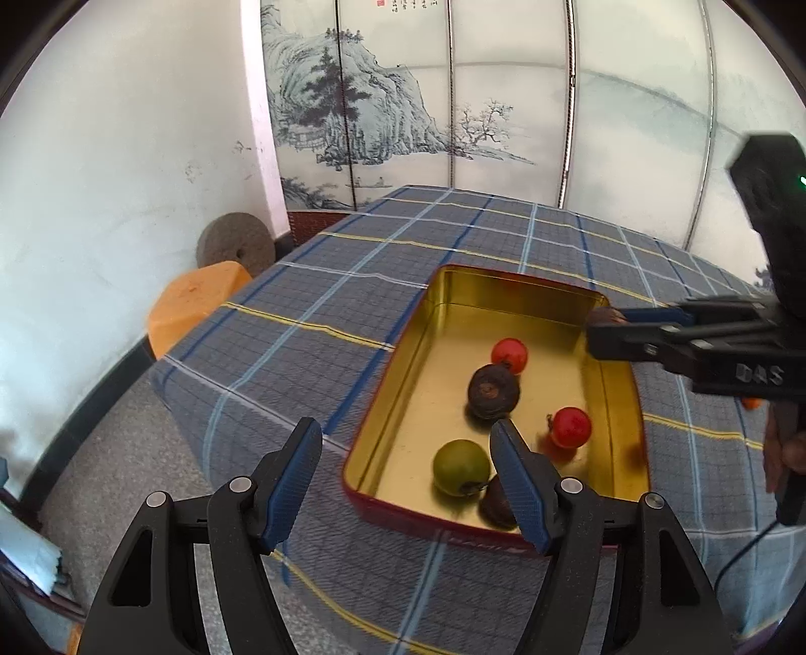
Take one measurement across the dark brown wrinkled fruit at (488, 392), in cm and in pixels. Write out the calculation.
Actual size ≈ 3.9 cm
Edge pixels: (467, 392), (520, 392)
Size in the image = 520 − 467 = 53 px
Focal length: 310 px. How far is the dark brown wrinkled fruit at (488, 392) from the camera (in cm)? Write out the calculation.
Distance = focal length × actual size ÷ size in the image = 310 × 3.9 ÷ 53 = 22.8 cm
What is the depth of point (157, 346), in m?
0.658
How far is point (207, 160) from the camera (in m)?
1.113
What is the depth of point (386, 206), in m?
0.596
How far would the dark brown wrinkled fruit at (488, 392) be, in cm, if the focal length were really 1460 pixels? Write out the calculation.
Distance = focal length × actual size ÷ size in the image = 1460 × 3.9 ÷ 53 = 107.4 cm
